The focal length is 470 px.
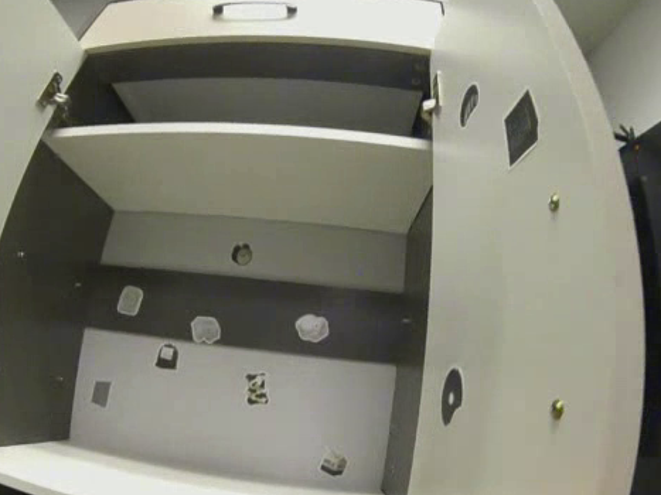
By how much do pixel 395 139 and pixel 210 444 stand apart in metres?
0.548

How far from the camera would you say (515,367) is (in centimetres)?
19.8

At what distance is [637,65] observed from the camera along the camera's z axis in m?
1.452

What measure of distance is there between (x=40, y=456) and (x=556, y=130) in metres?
0.636

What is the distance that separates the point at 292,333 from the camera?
0.675 m

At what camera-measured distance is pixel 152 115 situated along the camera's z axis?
2.246 ft

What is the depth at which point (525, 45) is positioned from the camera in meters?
0.225

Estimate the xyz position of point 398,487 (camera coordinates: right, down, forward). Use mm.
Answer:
(88, 324, 469)

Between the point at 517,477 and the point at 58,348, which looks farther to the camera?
the point at 58,348

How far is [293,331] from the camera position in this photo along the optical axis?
26.60 inches

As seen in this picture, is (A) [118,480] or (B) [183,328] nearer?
(A) [118,480]

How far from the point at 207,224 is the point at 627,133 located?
1.088 meters

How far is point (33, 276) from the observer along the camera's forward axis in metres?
0.494

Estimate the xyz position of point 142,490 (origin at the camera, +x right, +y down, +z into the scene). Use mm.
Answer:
(-205, 292, 391)

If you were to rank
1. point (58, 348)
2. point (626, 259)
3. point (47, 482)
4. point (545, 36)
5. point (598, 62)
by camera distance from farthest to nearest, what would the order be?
point (598, 62), point (58, 348), point (47, 482), point (545, 36), point (626, 259)

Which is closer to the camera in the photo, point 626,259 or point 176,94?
point 626,259

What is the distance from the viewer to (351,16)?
507mm

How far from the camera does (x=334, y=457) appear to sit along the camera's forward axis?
23.73 inches

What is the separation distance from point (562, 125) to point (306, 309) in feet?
1.820

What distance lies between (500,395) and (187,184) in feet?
1.805

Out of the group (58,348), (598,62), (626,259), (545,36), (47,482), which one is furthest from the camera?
(598,62)

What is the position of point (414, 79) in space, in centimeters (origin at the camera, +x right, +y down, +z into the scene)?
(11.6, -26.7, 58.2)

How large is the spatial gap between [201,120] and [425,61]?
14.68 inches
